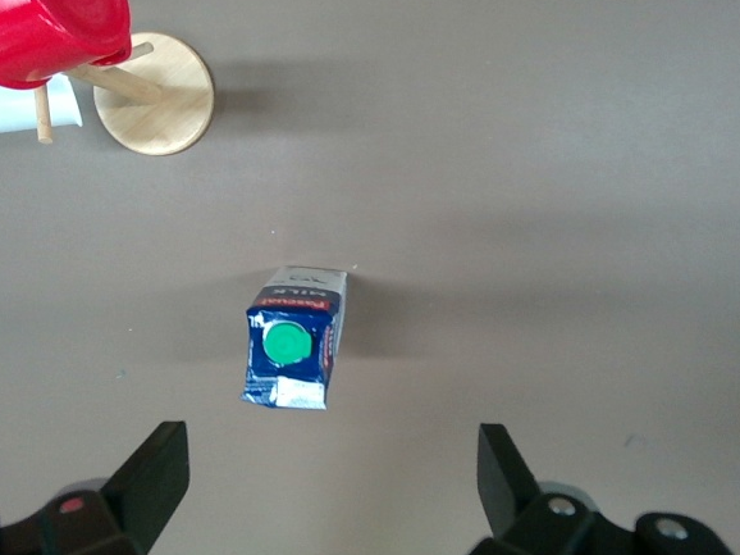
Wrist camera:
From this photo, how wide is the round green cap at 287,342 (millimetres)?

I'd estimate 35 mm.

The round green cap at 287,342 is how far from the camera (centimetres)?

Around 38 cm.

